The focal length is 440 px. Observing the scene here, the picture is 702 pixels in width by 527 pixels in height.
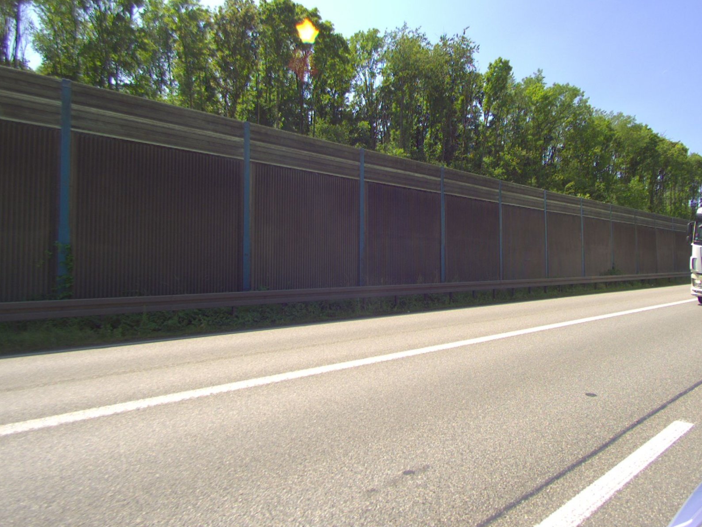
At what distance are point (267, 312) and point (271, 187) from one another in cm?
349

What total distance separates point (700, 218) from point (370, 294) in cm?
1237

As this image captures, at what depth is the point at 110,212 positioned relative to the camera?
983 centimetres

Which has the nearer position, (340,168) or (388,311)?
(388,311)

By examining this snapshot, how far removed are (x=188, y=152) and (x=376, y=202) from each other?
20.2 feet

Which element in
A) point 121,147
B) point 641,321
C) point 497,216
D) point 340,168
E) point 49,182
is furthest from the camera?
point 497,216

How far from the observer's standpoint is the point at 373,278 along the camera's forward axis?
14481 mm

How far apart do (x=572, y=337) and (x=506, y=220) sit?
38.4 ft

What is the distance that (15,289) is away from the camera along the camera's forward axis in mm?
8794

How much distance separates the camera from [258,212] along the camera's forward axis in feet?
39.5

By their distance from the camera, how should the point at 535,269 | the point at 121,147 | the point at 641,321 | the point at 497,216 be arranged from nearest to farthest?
the point at 121,147 → the point at 641,321 → the point at 497,216 → the point at 535,269

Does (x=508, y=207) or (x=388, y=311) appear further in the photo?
(x=508, y=207)

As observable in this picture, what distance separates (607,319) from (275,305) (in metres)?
8.44

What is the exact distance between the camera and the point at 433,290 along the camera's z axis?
1422 centimetres

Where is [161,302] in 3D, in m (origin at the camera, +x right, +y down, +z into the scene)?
(-3.86, 0.75, 9.15)

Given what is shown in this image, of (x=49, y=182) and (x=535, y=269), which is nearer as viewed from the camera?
(x=49, y=182)

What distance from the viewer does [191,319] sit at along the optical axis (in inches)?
392

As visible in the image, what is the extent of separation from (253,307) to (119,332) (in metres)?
2.95

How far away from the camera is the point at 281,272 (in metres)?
12.4

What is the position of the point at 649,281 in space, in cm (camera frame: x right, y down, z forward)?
(1872, 108, 2680)

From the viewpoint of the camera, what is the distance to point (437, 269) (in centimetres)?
1647

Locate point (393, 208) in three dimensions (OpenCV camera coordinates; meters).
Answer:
(1.49, -1.81, 15.11)

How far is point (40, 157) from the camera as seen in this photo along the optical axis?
909 centimetres
